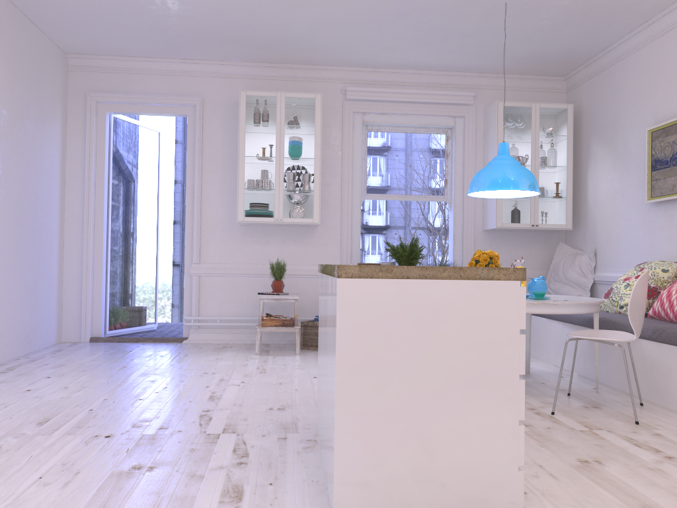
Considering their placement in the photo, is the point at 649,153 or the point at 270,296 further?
the point at 270,296

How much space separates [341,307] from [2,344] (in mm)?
3933

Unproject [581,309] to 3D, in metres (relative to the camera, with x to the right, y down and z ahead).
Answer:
(1.55, 0.36, 3.75)

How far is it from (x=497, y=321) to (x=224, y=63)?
497 centimetres

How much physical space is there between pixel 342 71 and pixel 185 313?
3058 mm

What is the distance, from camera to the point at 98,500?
2.06 metres

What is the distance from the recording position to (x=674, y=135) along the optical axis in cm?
459

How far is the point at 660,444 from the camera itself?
9.29ft

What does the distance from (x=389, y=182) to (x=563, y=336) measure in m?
2.51

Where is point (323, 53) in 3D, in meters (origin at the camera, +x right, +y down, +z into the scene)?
(-0.15, -1.99, 5.84)

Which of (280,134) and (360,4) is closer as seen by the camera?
(360,4)

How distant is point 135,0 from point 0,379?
306 centimetres

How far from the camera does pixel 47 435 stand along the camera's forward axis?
281 cm

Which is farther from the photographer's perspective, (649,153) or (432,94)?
(432,94)

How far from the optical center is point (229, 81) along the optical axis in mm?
6169

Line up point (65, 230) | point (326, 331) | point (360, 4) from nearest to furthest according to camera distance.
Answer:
point (326, 331), point (360, 4), point (65, 230)

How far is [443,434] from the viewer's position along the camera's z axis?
1.98m

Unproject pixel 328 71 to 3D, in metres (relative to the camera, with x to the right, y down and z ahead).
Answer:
(-0.11, -1.94, 6.23)

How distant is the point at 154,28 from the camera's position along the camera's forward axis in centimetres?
526

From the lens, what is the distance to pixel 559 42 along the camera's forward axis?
17.8ft

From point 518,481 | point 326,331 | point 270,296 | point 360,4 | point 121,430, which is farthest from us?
point 270,296

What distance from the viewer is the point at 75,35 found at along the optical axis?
5465mm

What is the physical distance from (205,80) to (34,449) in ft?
14.6
